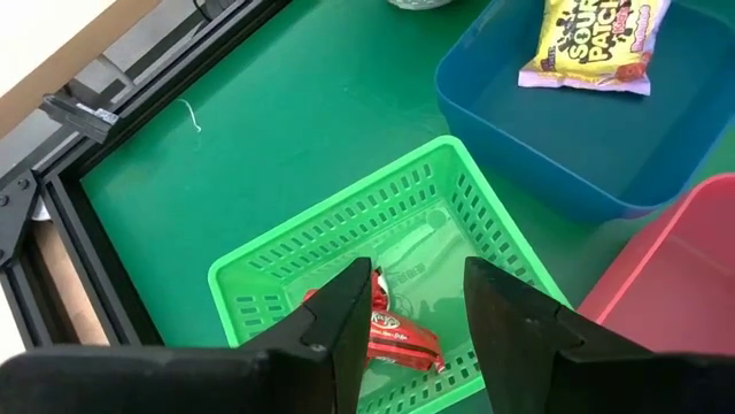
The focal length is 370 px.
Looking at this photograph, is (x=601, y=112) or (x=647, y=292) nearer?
(x=647, y=292)

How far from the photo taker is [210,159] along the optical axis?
0.290 meters

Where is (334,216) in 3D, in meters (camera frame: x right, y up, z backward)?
(-0.020, -0.003, -0.207)

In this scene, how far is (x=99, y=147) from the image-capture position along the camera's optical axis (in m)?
0.304

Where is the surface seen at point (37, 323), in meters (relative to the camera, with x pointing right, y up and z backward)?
(-0.237, -0.080, -0.261)

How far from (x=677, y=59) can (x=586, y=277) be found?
0.155m

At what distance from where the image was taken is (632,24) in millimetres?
216

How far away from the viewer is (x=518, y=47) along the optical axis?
0.829ft

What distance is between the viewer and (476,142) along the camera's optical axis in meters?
0.214

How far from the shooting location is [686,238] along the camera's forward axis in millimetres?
201

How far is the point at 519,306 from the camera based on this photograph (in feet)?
0.238

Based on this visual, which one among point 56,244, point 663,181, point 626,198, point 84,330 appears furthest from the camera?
point 56,244

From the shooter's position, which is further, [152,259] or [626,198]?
[152,259]

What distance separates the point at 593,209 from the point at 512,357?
14.5 centimetres

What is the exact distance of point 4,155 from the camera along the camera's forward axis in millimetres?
323

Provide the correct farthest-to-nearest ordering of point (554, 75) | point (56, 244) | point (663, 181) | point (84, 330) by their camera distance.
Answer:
point (56, 244)
point (84, 330)
point (554, 75)
point (663, 181)

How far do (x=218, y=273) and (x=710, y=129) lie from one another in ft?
0.830

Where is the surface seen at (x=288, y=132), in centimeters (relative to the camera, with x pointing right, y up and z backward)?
(-6.2, 5.9, -28.3)

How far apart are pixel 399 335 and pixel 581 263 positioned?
11.7 cm

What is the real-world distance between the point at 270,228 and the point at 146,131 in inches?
5.88

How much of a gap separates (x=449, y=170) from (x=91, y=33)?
356 mm

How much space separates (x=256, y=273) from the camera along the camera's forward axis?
0.722 ft

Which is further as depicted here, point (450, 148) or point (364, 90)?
point (364, 90)
